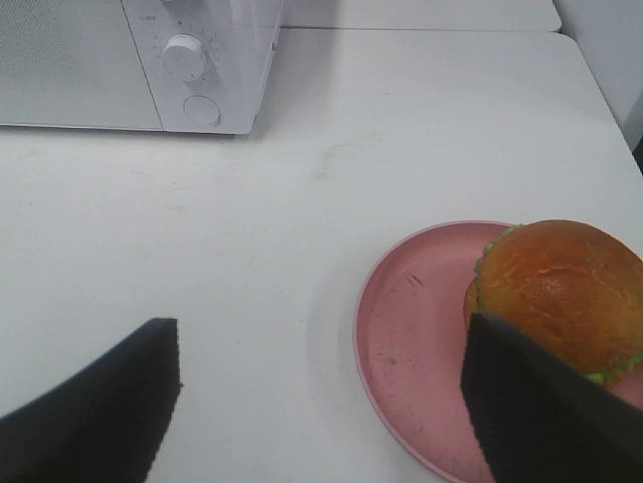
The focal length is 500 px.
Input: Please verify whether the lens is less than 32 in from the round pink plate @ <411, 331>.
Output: yes
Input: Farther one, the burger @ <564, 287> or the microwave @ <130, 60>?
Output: the microwave
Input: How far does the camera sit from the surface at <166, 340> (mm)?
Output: 109 mm
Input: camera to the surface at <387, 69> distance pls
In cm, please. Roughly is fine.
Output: 62 cm
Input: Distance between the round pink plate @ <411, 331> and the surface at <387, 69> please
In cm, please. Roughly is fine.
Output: 36 cm
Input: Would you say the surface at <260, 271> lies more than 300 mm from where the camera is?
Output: yes
